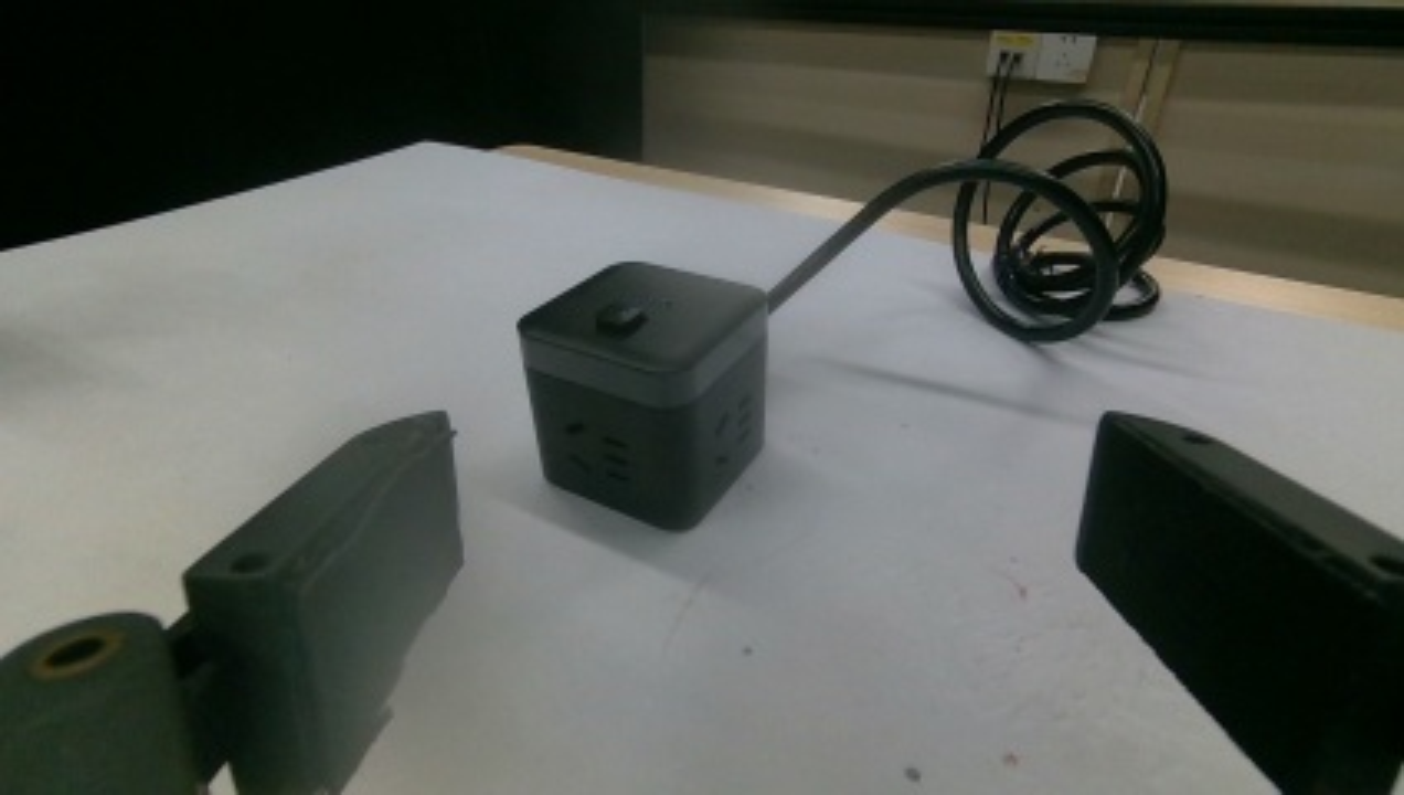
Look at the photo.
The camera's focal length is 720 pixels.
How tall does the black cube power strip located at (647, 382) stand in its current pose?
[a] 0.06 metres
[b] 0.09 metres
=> a
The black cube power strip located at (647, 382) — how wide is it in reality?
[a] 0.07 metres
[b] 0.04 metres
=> a
